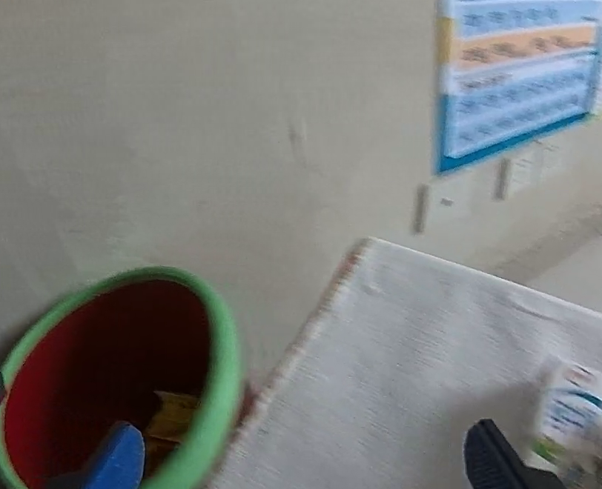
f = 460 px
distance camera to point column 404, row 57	46.5 centimeters
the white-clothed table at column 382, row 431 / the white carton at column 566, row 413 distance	13.4 centimeters
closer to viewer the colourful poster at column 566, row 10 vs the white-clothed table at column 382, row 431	The white-clothed table
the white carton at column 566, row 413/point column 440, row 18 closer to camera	The white carton at column 566, row 413
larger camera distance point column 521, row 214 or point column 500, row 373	Point column 521, row 214
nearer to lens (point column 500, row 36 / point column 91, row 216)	Point column 91, row 216
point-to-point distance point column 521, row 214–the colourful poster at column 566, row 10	39.5 centimeters
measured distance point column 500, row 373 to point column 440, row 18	37.8 centimeters
